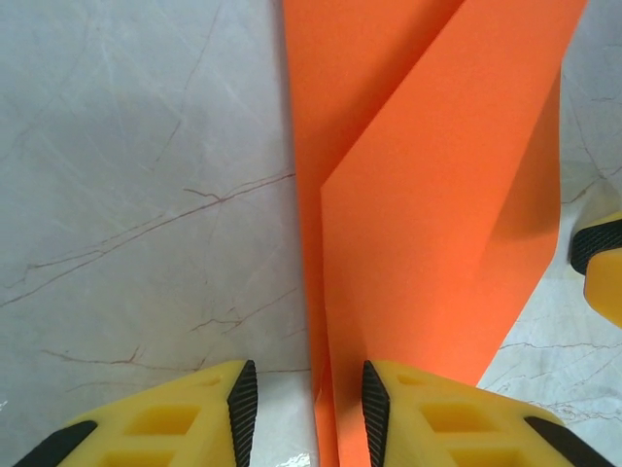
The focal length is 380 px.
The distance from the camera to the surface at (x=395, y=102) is 9.5 cm.
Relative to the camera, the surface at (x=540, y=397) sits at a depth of 14.8 cm.
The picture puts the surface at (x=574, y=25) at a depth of 11.6 cm.
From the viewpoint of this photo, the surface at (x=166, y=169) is 7.7 cm away.
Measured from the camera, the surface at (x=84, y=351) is 7.7 cm away.
